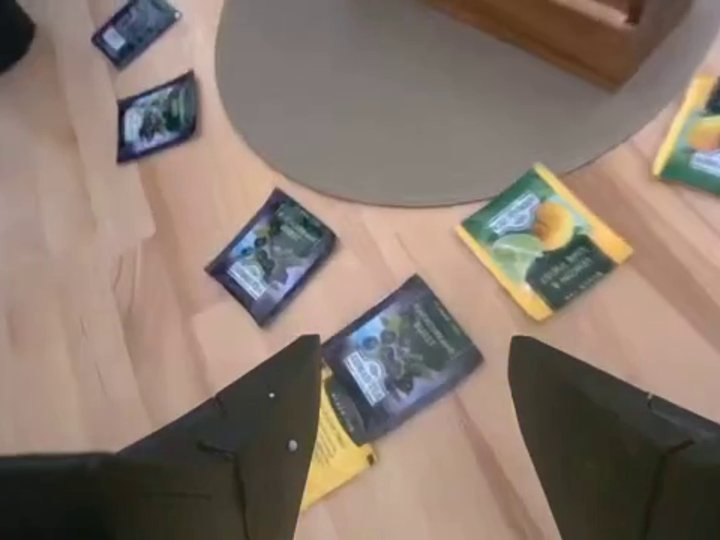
**Quick sanity check: the dark packet seen at column 402, row 357 more than 20 inches out from the camera? Format: JSON**
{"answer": false}

**How far away from the viewer does point column 546, row 399 sit, in inches? Format: JSON**
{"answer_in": 3.4}

**In this photo, does point column 116, row 207 lie less than 20 inches from the point the shot was taken from? Format: JSON**
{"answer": true}

**Does point column 581, row 132 lie farther from the camera than point column 272, row 399? Format: JSON**
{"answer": true}

**How far off is point column 167, row 210 from whoever took this picture, in inches? Format: JSON**
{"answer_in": 14.5}

**Tell me how far into the scene point column 66, row 371 sits, measured from the camera. Use inches. Format: JSON**
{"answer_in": 13.6}

**What is the depth value of point column 618, row 332, in inches? Format: JSON**
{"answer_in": 9.8}

**Between point column 272, row 399 and the dark packet seen at column 402, row 357, what's the distance, in inches? Format: JSON**
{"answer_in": 8.2}

